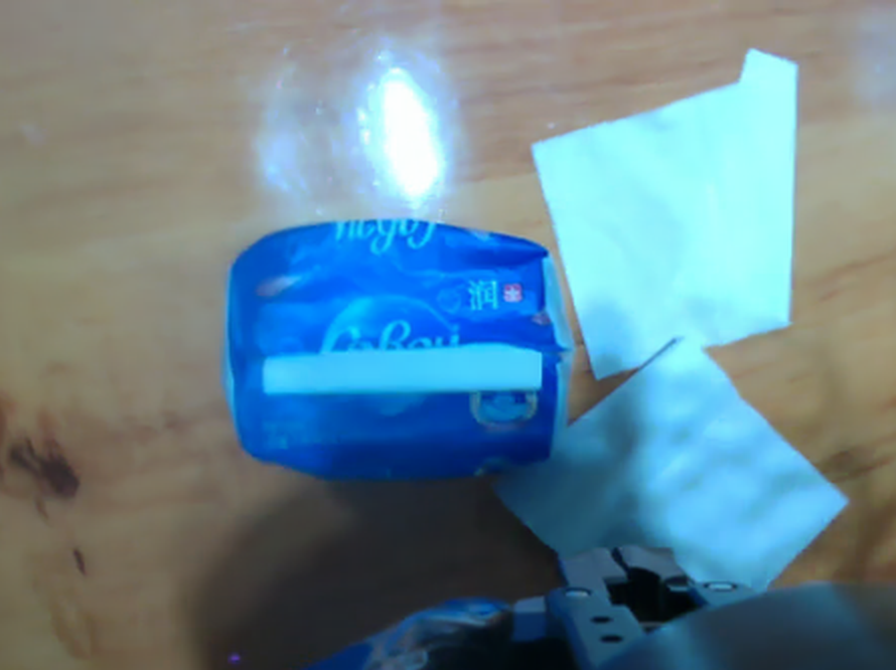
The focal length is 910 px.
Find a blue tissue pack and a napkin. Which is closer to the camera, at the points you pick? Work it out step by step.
Blue tissue pack: pixel (389, 284), depth ~ 39.1 cm
Napkin: pixel (667, 182), depth ~ 43.0 cm
Depths: 39.1 < 43.0
Answer: blue tissue pack
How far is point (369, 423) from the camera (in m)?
0.391
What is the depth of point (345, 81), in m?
0.412
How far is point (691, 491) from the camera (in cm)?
44.4
